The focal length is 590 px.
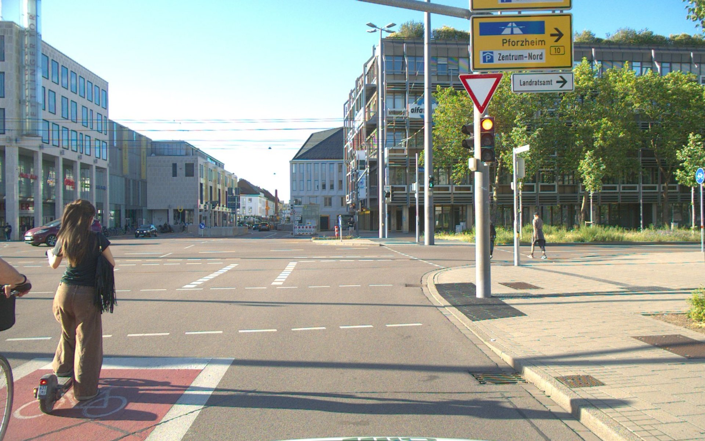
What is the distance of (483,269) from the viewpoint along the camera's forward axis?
56.0ft

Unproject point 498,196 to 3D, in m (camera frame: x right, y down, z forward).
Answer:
(16.03, -2.20, 67.57)

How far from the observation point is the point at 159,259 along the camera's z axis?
845 inches

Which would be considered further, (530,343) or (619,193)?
(619,193)

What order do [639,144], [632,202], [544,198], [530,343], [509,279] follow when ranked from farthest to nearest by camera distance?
[632,202]
[544,198]
[639,144]
[509,279]
[530,343]

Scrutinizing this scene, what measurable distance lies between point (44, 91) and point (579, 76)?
6926cm

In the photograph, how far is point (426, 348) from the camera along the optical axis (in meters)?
6.98

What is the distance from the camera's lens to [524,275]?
14883 millimetres

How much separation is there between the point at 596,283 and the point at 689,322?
194 inches

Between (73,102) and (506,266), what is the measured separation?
70.7 meters

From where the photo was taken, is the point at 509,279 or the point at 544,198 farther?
the point at 544,198

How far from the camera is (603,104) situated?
211 feet

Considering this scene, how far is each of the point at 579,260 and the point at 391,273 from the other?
7948 millimetres

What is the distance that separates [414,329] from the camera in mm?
8146

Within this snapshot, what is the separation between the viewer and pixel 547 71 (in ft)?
37.2

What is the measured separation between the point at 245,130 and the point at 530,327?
1207 inches

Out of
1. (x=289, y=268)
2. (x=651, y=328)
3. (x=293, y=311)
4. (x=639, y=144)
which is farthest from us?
(x=639, y=144)

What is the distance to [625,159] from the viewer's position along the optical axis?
2312 inches

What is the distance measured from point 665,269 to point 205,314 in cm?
1231

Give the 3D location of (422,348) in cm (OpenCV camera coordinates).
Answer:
(76, 149, 701)

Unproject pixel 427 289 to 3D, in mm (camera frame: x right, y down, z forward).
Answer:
(1483, 1470, 12635)

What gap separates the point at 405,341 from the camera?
729cm

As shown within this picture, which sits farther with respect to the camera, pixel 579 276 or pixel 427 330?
pixel 579 276
